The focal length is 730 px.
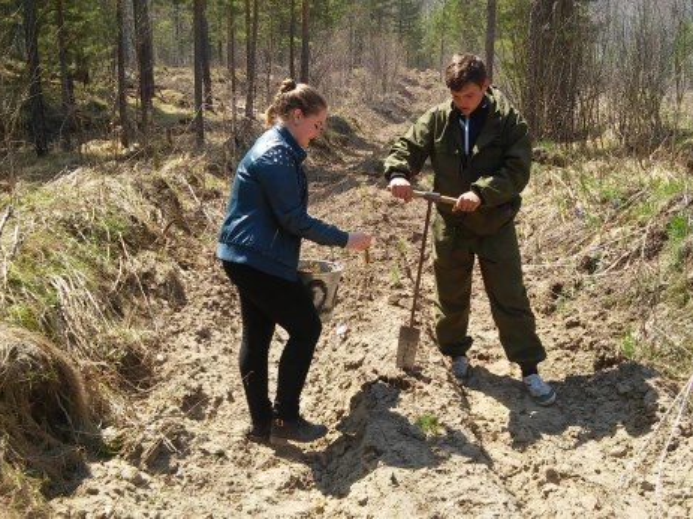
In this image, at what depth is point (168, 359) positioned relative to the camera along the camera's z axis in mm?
4613

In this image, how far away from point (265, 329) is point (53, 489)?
1.15 metres

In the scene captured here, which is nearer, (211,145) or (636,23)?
(636,23)

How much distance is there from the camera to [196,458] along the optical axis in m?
3.57

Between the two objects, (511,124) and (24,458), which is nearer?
(24,458)

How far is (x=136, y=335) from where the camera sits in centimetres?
461

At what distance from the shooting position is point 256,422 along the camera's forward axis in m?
3.73

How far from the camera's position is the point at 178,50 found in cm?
4360

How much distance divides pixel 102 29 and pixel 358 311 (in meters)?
12.9

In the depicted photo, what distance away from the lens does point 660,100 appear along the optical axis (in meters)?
7.71

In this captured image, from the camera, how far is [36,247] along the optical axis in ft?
16.0

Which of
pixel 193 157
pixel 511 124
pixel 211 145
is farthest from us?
pixel 211 145

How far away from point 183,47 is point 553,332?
43.2 meters

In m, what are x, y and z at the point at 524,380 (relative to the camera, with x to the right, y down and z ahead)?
(1.03, 0.70, 4.17)

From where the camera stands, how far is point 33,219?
5398 millimetres

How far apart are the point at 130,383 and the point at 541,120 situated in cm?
720

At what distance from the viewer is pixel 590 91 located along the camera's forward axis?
8.91 metres

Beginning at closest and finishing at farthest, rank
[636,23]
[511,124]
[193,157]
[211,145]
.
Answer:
[511,124]
[636,23]
[193,157]
[211,145]

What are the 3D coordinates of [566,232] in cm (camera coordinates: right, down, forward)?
(193, -24, 628)

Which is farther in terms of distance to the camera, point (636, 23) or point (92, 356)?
point (636, 23)

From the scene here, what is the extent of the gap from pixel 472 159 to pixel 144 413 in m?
2.22

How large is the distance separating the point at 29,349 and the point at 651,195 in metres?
4.78

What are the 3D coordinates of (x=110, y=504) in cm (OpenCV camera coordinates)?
(-98, 102, 308)
